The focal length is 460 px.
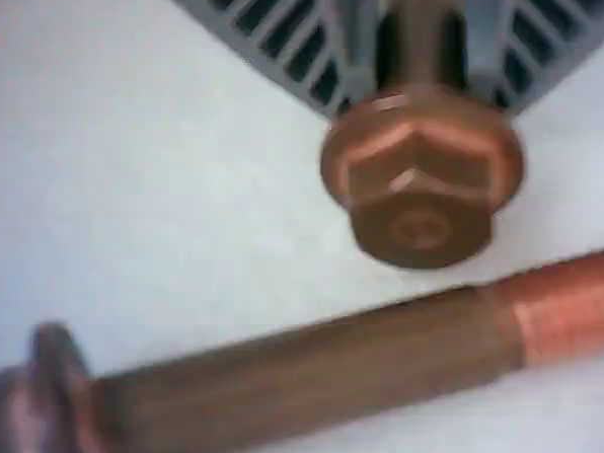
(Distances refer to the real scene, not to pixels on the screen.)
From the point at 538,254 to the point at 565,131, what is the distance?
0.134ft

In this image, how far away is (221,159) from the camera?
120 millimetres

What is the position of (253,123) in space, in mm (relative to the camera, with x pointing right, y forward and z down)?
(-12, 117, -26)

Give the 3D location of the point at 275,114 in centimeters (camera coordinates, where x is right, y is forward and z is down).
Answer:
(-0.7, 11.7, -2.9)

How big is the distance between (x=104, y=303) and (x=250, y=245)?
0.152 ft

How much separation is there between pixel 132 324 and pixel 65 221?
0.04 meters

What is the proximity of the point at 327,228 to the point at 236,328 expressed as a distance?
44mm

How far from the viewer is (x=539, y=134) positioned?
0.432 ft

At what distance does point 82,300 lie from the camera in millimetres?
133

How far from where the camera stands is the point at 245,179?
4.86 inches

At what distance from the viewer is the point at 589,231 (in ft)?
0.49

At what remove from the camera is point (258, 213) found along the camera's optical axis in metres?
0.13

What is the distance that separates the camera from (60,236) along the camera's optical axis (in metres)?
0.12

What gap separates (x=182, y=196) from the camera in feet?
0.40
